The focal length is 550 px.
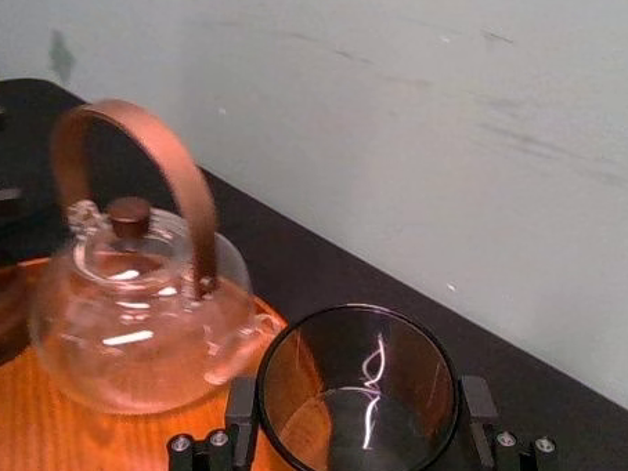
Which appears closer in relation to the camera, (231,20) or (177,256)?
(177,256)

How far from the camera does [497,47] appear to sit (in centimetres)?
35.3

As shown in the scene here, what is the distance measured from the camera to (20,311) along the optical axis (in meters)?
0.373

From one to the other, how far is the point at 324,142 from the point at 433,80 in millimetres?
130

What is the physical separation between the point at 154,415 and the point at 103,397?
0.037m

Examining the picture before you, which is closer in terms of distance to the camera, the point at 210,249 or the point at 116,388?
the point at 210,249

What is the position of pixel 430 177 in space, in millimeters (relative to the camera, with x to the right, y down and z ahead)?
(93, -46, 430)

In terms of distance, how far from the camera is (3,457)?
0.327 m

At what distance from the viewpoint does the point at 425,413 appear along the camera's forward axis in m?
0.195

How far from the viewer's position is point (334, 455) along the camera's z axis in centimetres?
19.4

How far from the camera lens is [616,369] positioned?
1.262 feet

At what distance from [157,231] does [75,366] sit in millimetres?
94

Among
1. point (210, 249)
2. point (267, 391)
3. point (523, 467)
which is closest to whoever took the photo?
point (523, 467)

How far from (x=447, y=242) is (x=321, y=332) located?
0.882 feet

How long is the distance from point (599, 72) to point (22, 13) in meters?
0.802

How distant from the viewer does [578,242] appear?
36.6 cm

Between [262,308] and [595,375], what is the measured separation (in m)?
0.257

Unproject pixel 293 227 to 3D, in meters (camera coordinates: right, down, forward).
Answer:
(-0.020, -0.008, 0.551)

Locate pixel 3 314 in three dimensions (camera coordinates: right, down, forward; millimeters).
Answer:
(-201, 51, 360)

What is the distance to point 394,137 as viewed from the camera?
0.438 metres

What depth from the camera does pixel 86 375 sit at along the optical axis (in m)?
0.331

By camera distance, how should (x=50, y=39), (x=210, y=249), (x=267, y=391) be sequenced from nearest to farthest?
(x=267, y=391), (x=210, y=249), (x=50, y=39)

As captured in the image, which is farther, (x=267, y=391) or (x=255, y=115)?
(x=255, y=115)
